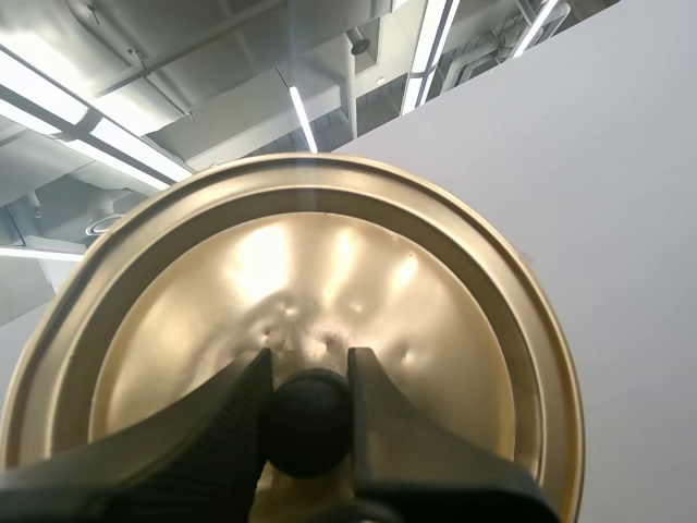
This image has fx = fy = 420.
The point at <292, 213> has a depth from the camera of 16 cm.
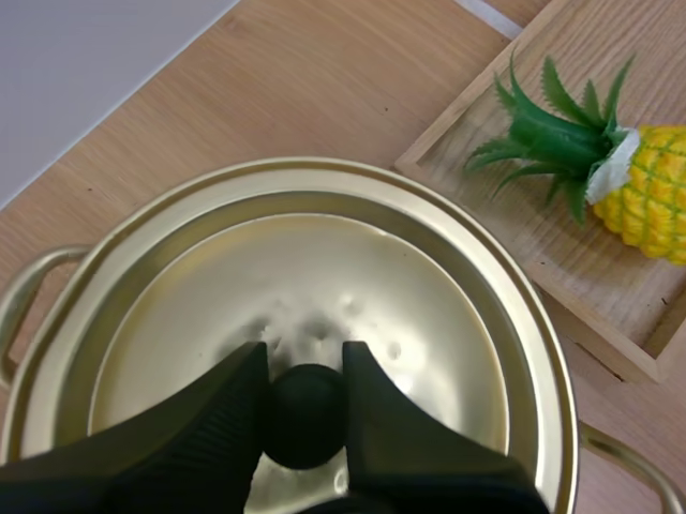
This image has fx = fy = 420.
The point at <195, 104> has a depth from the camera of 24 cm.
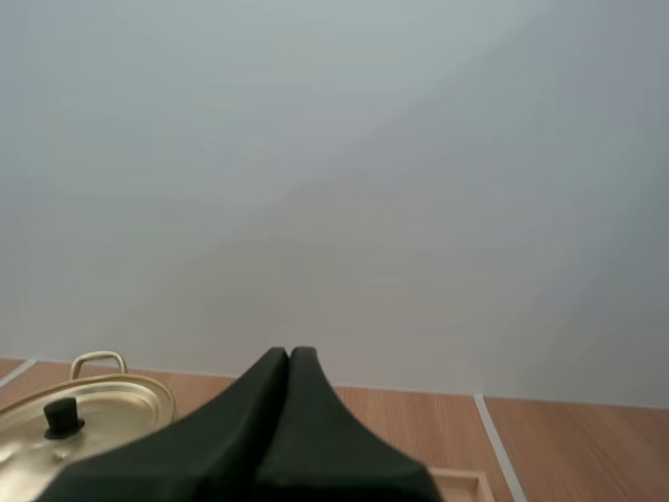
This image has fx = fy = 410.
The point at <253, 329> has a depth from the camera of 52 cm.
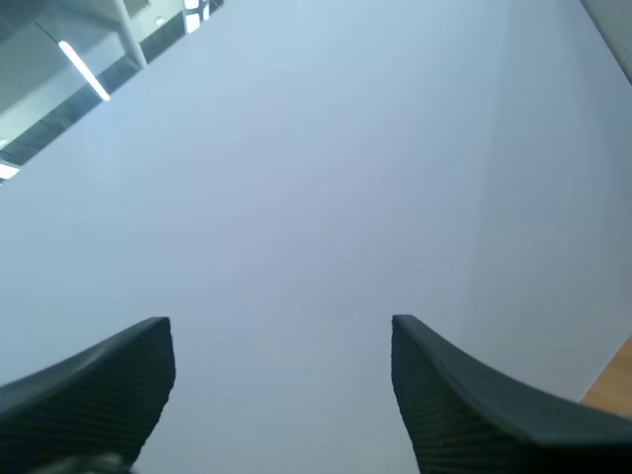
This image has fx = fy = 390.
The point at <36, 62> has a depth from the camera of 261 cm.
